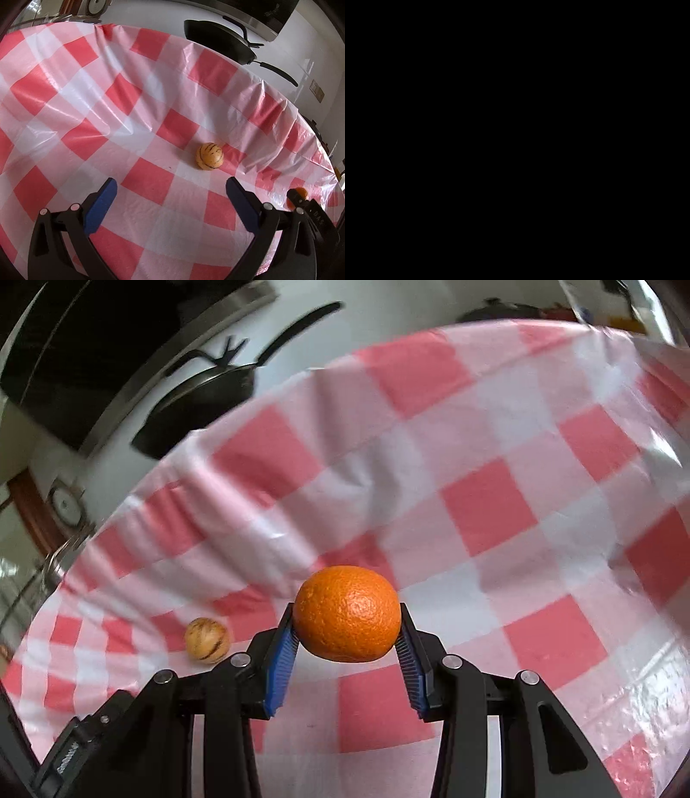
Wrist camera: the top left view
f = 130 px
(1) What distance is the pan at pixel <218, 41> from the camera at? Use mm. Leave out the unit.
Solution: 313
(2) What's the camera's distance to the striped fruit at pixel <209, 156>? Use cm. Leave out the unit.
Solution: 19.0
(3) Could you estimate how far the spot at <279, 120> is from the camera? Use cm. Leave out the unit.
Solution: 16.0
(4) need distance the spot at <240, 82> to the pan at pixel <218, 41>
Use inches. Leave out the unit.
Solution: 11.3
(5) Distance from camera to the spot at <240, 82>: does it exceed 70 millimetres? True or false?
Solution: True.
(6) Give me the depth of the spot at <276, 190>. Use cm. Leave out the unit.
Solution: 22.0
